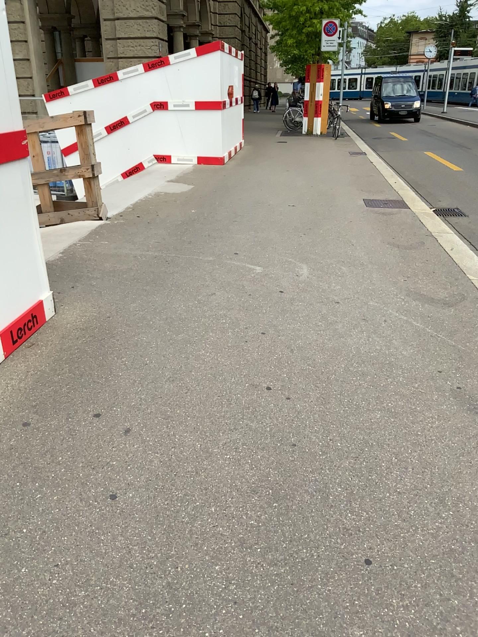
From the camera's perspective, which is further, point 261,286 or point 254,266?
point 254,266

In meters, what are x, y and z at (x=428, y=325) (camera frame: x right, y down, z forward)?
(1.19, 0.06, 3.34)

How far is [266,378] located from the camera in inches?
106

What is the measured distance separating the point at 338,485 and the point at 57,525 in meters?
1.01

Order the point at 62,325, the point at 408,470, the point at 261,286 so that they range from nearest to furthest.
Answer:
the point at 408,470, the point at 62,325, the point at 261,286

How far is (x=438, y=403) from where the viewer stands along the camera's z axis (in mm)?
2523

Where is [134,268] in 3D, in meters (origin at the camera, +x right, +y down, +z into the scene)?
(-0.86, -0.39, 4.28)

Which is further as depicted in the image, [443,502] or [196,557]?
[443,502]

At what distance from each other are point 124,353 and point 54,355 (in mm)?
371

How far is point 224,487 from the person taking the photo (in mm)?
1965

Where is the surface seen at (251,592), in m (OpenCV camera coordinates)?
(0.03, 0.81, 1.56)

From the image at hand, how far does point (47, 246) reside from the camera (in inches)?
189

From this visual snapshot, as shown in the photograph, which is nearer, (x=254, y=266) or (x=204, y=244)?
(x=254, y=266)

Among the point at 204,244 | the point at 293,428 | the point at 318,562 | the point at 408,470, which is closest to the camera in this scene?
the point at 318,562

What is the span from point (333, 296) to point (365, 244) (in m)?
1.42

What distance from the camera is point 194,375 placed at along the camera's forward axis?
2.71 metres

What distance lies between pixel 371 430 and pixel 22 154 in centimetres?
232

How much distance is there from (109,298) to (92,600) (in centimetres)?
239

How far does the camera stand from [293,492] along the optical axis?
1.95 m

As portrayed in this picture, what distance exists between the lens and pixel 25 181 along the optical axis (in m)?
2.99

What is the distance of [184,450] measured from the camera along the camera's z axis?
7.09 feet

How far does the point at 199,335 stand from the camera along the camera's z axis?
3.14 meters

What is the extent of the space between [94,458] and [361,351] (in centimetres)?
159
